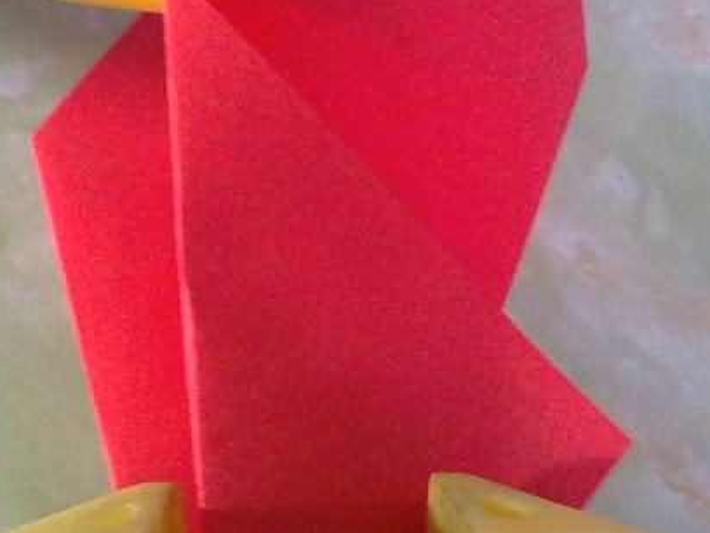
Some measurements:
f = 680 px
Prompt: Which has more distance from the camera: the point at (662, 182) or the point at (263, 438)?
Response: the point at (662, 182)

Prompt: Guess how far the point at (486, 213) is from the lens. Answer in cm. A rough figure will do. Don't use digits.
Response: fifteen centimetres

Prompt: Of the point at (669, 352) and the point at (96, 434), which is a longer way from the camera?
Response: the point at (669, 352)

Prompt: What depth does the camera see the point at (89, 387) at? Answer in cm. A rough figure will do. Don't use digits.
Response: eleven centimetres

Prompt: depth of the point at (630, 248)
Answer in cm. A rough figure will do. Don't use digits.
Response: seventeen centimetres

